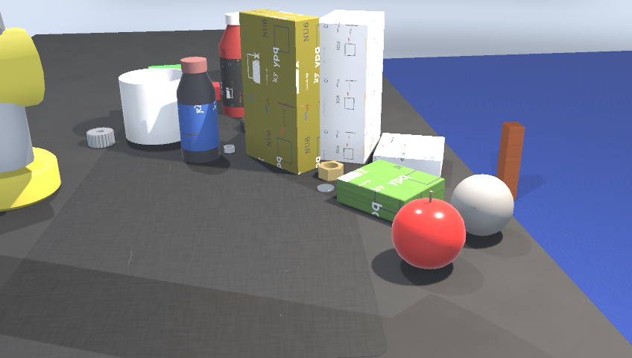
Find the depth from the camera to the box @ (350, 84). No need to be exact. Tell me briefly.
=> Depth: 72 cm.
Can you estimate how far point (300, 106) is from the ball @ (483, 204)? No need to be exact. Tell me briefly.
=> Roughly 24 cm.
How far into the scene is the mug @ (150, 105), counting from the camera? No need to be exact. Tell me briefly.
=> Depth: 81 cm.
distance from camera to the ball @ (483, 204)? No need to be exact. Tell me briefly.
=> 56 cm from the camera.
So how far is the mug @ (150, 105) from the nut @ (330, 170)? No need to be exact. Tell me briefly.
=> That's roughly 26 cm.
